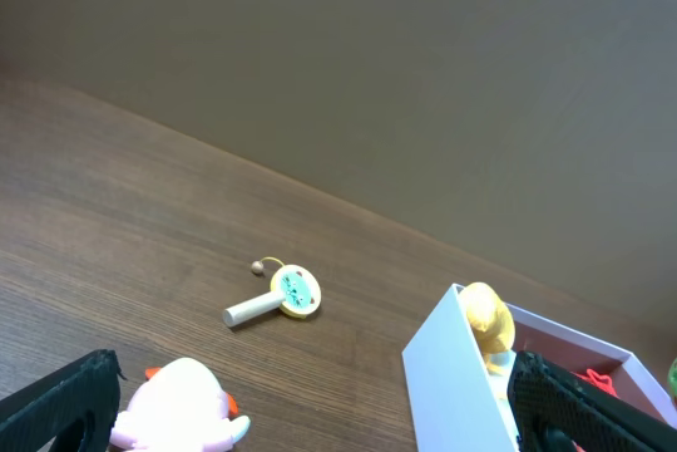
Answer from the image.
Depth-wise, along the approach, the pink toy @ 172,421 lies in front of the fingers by 0.071 meters.
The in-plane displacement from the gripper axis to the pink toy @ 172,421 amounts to 0.073 meters left and 0.108 meters down.
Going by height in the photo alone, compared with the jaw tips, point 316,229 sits higher.
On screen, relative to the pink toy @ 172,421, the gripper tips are higher.
